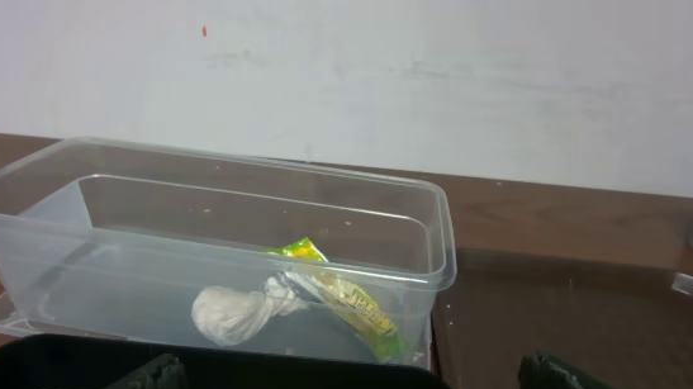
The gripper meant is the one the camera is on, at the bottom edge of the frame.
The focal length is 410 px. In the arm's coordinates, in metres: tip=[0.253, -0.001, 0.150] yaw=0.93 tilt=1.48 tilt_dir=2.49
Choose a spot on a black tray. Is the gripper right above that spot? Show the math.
Black tray: pixel (39, 374)
Where the gripper would land: below the image
Error right in the image ≈ -0.179 m
Error up in the image ≈ 0.106 m
Image right, in the arm's axes = (cos(yaw), sin(yaw)) = (cos(0.93), sin(0.93)) = (0.598, 0.802)
Image up, in the arm's axes = (-sin(yaw), cos(yaw)) = (-0.802, 0.598)
Move = error right * image right + error up * image up = -0.179 * (0.598, 0.802) + 0.106 * (-0.802, 0.598) = (-0.192, -0.080) m
New position = tip + move = (0.253, -0.001) + (-0.192, -0.080) = (0.061, -0.081) m
Distance to move = sqrt((-0.192)^2 + (-0.080)^2) = 0.208 m
Lined up (within 0.02 m)? 0.208 >= 0.02, so no
